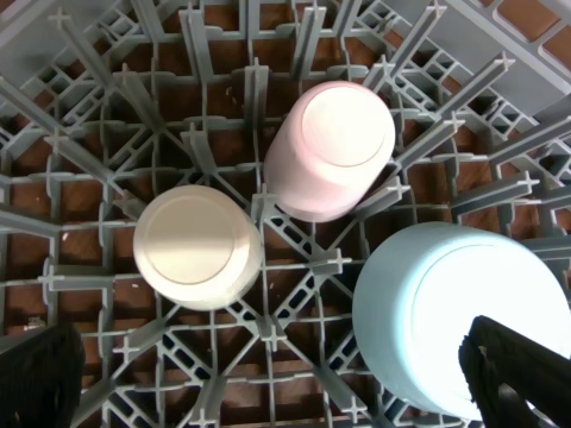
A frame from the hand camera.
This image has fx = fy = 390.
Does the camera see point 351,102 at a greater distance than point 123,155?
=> nope
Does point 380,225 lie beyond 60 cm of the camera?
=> nope
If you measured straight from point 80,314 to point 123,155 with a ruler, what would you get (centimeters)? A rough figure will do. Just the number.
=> 12
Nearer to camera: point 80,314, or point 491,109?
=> point 80,314
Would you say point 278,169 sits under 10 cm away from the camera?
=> nope
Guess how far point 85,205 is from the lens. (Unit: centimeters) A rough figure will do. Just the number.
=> 29
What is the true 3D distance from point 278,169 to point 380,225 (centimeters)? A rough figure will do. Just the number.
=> 11
